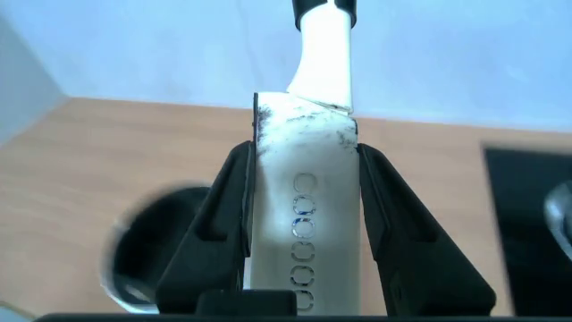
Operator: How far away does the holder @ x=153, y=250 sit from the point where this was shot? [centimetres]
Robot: 33.0 centimetres
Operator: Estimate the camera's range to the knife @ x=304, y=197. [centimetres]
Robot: 12.5 centimetres
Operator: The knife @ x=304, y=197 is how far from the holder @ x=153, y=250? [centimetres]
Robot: 27.2 centimetres
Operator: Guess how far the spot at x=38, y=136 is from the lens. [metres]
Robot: 0.957 metres
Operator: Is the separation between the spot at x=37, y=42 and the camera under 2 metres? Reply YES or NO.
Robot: YES
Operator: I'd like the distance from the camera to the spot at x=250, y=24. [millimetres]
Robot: 646 millimetres
